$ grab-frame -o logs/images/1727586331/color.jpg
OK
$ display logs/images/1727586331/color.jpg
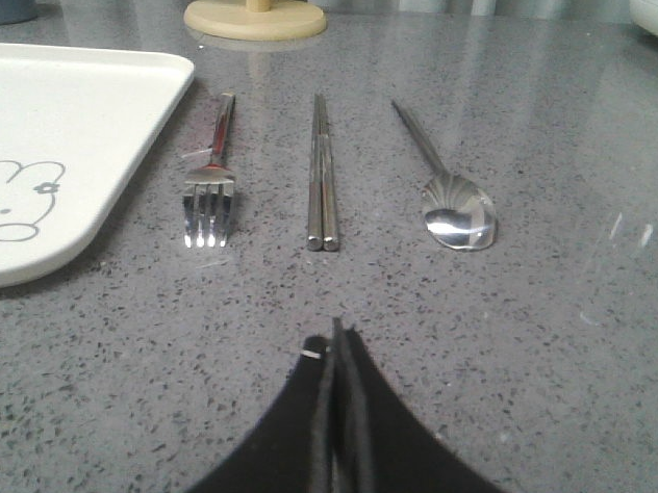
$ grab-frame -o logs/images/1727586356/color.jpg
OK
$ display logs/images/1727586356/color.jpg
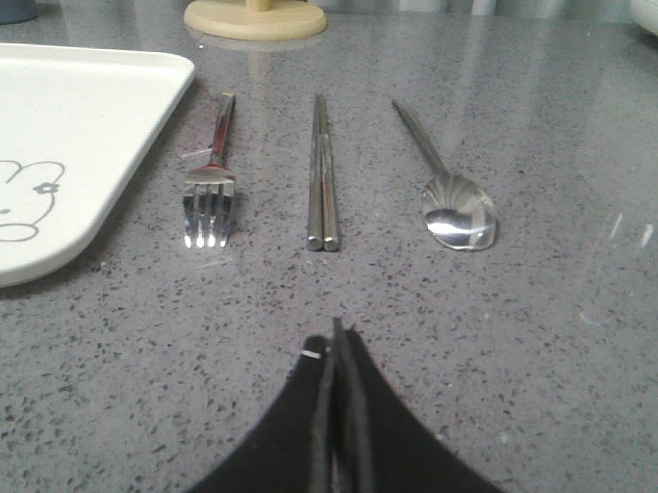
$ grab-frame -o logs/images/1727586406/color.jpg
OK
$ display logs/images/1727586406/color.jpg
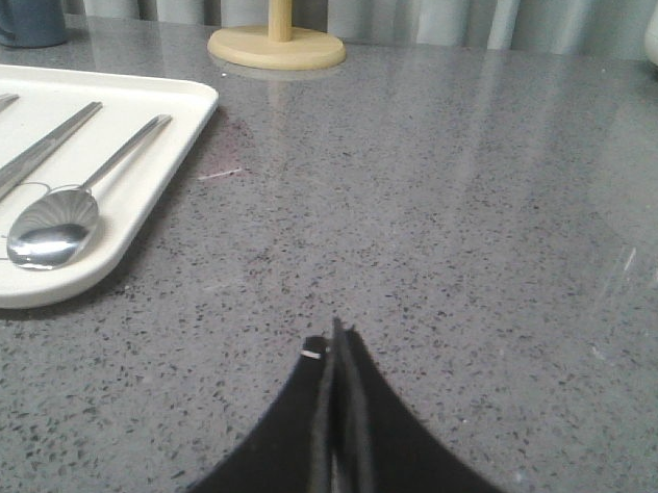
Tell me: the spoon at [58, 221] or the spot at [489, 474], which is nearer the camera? spot at [489, 474]
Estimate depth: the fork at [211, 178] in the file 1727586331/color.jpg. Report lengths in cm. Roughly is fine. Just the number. 25
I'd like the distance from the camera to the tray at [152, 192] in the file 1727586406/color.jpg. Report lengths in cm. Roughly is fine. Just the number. 26
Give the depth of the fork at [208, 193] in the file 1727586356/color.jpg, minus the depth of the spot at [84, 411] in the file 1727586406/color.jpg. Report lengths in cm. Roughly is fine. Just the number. 8
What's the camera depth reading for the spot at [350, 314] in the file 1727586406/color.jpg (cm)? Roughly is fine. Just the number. 21
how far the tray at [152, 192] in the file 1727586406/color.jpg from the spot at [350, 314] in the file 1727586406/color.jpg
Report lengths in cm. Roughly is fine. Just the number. 12
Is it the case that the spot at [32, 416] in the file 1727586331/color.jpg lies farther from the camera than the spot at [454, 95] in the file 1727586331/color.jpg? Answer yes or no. No
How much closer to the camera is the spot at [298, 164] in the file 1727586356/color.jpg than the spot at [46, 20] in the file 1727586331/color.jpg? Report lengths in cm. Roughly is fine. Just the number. 21
